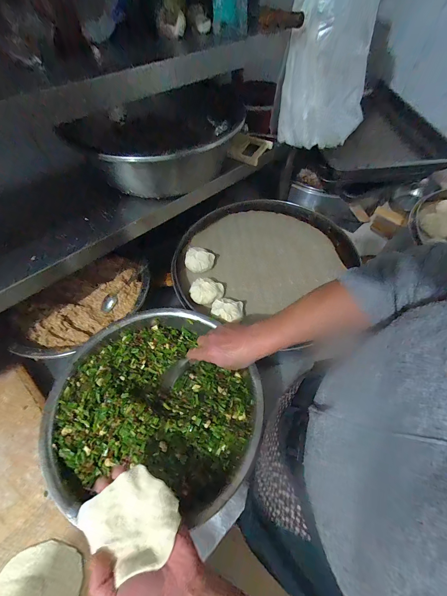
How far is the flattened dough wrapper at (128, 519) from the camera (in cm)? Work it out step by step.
Edge pixels: (91, 553), (172, 493)
Actual size ≈ 12.3 cm
Apparent size = √((172 − 91)² + (553 − 493)²) = 101 px
Focal length ≈ 260 px
Depth = focal length × actual size ÷ apparent size = 260 × 12.3 ÷ 101 = 31.7 cm
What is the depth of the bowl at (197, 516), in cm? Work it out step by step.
Edge pixels: (41, 417), (263, 417)
Actual size ≈ 44.2 cm
Apparent size = 263 − 41 = 222 px
Depth = focal length × actual size ÷ apparent size = 260 × 44.2 ÷ 222 = 51.8 cm
